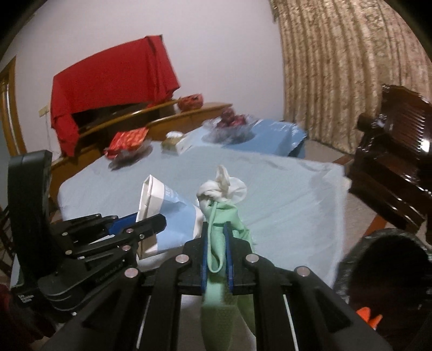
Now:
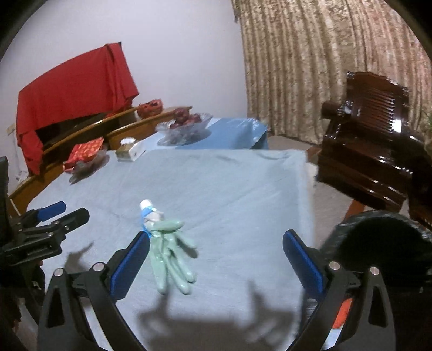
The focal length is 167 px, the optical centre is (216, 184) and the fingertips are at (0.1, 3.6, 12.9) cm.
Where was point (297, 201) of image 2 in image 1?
[334, 212]
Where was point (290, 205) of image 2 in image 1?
[328, 214]
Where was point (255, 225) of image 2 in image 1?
[299, 228]
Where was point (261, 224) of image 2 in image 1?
[303, 228]
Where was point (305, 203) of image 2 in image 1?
[340, 214]
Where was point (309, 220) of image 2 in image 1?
[342, 229]
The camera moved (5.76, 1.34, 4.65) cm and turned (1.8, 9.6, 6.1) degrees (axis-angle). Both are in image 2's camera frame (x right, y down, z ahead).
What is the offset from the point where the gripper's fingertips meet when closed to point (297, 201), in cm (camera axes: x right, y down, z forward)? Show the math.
Match in image 1: (334, 212)
Lens distortion: too large to triangulate
Estimated depth ≈ 26.1 cm
Right of the camera ≈ 13.9 cm
Down from the camera ≈ 3.0 cm
Offset = (right, down, depth) - fingertips = (13.9, 3.0, 26.1) - (0.1, 3.6, 12.9) = (13.8, -0.6, 13.2) cm
If I closed now, would that point be between the fingertips? no
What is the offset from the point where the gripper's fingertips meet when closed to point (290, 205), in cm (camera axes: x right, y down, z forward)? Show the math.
Match in image 1: (328, 214)
Lens distortion: too large to triangulate
Estimated depth ≈ 26.8 cm
Right of the camera ≈ 12.8 cm
Down from the camera ≈ 3.7 cm
Offset = (right, down, depth) - fingertips = (12.8, 3.7, 26.8) - (0.1, 3.6, 12.9) = (12.7, 0.1, 13.9) cm
If I closed now, would that point be between the fingertips? no
